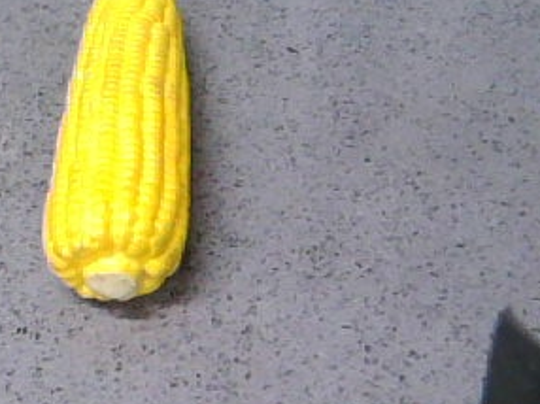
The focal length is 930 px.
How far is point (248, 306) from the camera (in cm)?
33.7
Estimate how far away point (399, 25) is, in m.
0.44
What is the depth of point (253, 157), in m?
0.39
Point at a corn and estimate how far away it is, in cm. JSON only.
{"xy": [116, 216], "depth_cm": 31.1}
